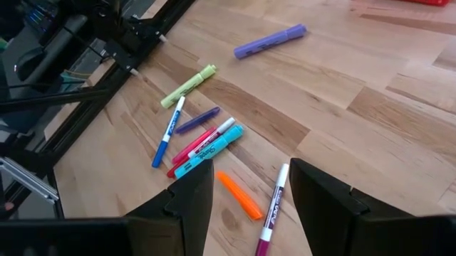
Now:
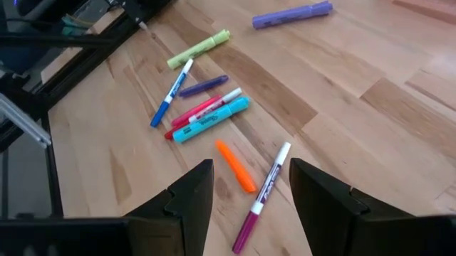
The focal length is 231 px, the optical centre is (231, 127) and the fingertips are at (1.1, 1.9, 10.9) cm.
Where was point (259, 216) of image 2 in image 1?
[269, 242]
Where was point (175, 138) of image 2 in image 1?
[177, 175]
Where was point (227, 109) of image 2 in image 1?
[223, 139]
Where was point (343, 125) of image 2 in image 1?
[336, 138]
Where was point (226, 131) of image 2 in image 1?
[225, 161]
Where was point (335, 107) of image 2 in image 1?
[325, 122]
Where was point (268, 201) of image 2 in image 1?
[276, 226]
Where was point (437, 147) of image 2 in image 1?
[429, 146]
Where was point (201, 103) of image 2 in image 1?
[197, 137]
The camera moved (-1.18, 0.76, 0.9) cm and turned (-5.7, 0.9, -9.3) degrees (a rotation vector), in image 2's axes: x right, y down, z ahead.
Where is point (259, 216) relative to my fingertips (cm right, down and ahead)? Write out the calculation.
Same point in image 1: (269, 242)
Lens distortion: small, but the parallax is too slight for a reliable depth
Estimated depth ≈ 26.2 cm
Right of the camera = (x − centre x) × depth / focal length = (259 − 231) × 26.2 / 231 = 3.2 cm
Down from the camera = (y − centre y) × depth / focal length = (216 − 127) × 26.2 / 231 = 10.1 cm
From the fingertips = (right, down, depth) − fingertips = (3.2, 10.1, 26.2) − (1.1, 1.9, 10.9) = (2.1, 8.2, 15.3) cm
Would the fingertips close on that exact spot? no
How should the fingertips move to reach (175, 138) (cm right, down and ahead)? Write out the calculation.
Same point in image 1: (177, 175)
Lens distortion: small
Corrected for the turn = (177, 175) rotated by (5.7, -0.9, 9.3) degrees = (169, 142)
Parallax in x = 169 − 175 = -6 px, too small to triangulate
Estimated depth ≈ 33.9 cm
Right of the camera = (x − centre x) × depth / focal length = (175 − 231) × 33.9 / 231 = -8.2 cm
Down from the camera = (y − centre y) × depth / focal length = (138 − 127) × 33.9 / 231 = 1.6 cm
From the fingertips = (right, down, depth) − fingertips = (-8.2, 1.6, 33.9) − (1.1, 1.9, 10.9) = (-9.3, -0.3, 23.0) cm
Would the fingertips close on that exact spot? no
